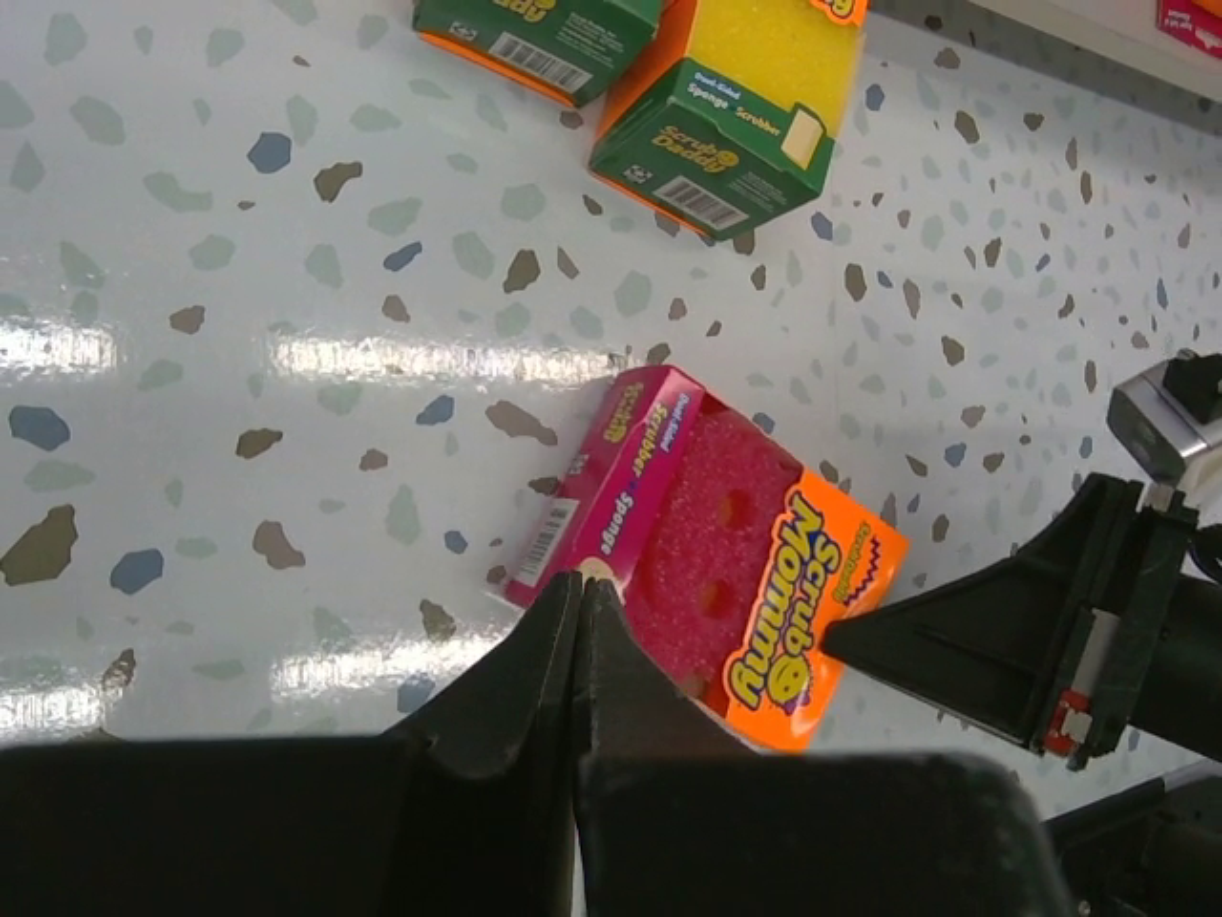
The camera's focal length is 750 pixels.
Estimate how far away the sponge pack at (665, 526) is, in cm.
30.5
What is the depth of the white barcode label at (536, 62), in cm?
27.1
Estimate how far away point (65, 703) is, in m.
0.224
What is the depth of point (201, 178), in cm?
24.2
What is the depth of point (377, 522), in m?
0.267
